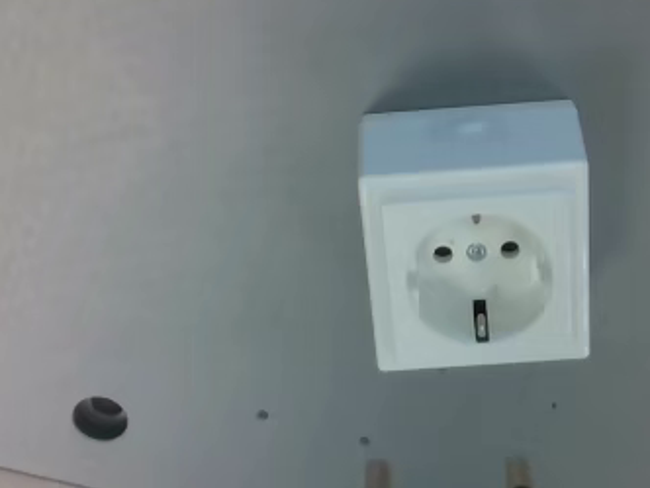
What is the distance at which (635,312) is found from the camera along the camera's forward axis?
14.64 inches

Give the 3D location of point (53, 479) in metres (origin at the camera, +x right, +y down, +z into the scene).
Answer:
(-0.093, 0.081, 0.417)

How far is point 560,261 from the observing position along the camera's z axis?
1.031 ft

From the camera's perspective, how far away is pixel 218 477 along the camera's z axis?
410 mm

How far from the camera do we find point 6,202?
374 mm

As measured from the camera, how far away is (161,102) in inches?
13.99

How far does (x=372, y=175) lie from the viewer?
0.312 meters

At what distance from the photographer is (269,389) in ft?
1.292

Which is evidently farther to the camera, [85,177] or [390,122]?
[85,177]

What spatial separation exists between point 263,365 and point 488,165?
0.388 feet

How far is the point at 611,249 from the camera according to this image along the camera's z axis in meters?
0.363

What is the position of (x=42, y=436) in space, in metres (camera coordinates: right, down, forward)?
(-0.095, 0.065, 0.409)

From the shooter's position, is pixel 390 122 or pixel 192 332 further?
pixel 192 332

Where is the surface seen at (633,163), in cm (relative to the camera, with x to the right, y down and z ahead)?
(9.2, -2.4, 35.1)

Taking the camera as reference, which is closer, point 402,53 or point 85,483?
point 402,53

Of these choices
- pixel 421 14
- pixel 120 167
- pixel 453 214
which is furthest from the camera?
pixel 120 167

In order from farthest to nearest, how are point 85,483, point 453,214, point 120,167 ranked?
point 85,483 > point 120,167 > point 453,214

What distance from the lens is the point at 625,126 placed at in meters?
0.347

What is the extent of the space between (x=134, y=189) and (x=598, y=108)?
5.54 inches

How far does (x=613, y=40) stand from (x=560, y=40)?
0.015 m

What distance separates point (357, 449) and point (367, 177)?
12.5cm

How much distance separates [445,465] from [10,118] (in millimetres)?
178

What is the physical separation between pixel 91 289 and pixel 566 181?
6.26 inches
